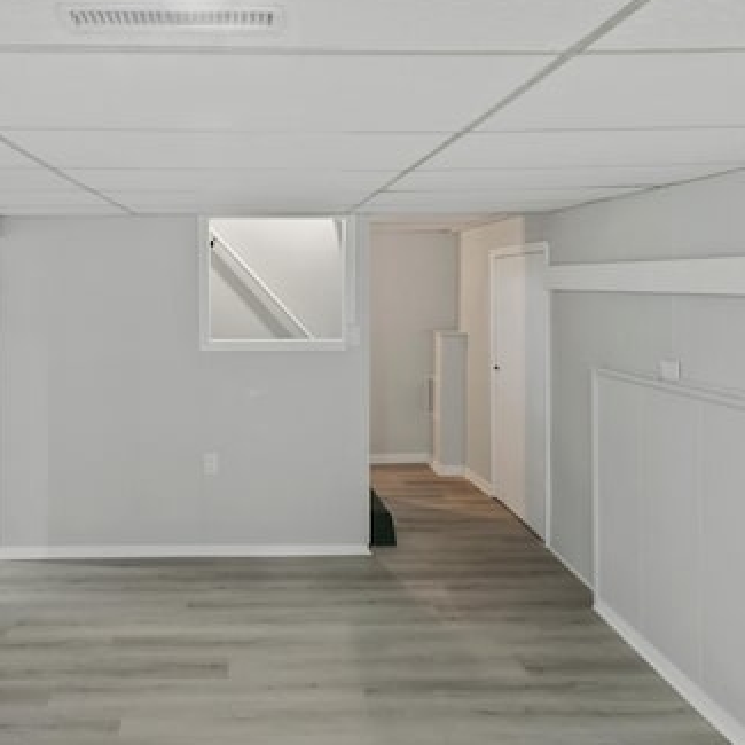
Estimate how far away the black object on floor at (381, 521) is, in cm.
567.6
